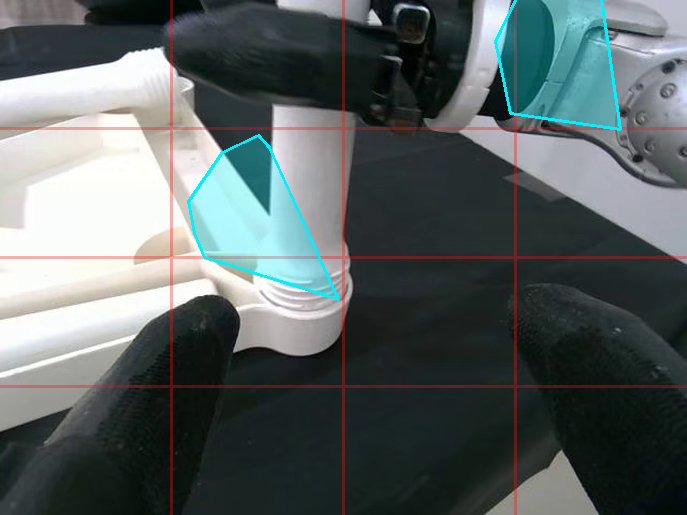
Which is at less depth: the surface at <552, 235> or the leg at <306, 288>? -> Depth-wise, of the surface at <552, 235> and the leg at <306, 288>, the nearer is the leg at <306, 288>.
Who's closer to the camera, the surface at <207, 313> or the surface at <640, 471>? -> Comparing how far the surface at <207, 313> and the surface at <640, 471> are from the camera, the nearer is the surface at <640, 471>.
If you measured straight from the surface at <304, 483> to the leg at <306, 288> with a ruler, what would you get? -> The 3D distance between the surface at <304, 483> and the leg at <306, 288> comes to 9.2 cm.
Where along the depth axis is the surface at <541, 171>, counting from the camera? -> The camera sees the surface at <541, 171> at a depth of 47.8 cm.
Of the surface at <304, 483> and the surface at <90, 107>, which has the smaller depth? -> Weighing the surface at <304, 483> against the surface at <90, 107> for camera distance, the nearer is the surface at <304, 483>.
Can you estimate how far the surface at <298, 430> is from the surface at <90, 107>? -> The straight-line distance between the surface at <90, 107> and the surface at <298, 430> is 32.1 cm.
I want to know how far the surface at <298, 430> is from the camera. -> In this image, the depth of the surface at <298, 430> is roughly 22.1 cm.
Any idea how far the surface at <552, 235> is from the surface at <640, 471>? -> The estimated distance from the surface at <640, 471> to the surface at <552, 235> is 36.5 cm.
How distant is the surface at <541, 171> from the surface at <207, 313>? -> A straight line from the surface at <207, 313> to the surface at <541, 171> would be 46.7 cm long.
